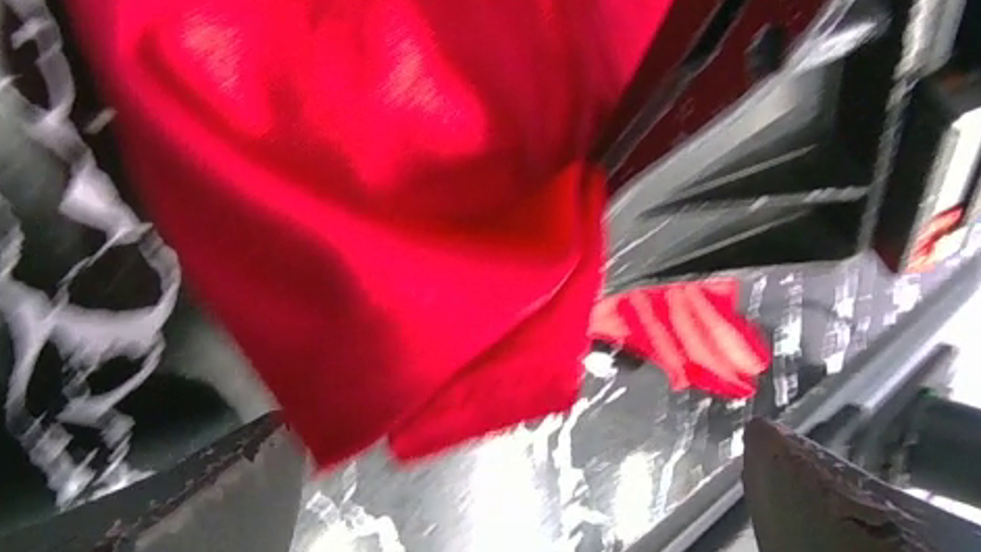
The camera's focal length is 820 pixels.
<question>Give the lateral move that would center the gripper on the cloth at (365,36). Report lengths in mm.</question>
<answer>It comes to 29 millimetres left.</answer>
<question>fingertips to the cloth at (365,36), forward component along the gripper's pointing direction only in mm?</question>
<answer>It's 49 millimetres.</answer>
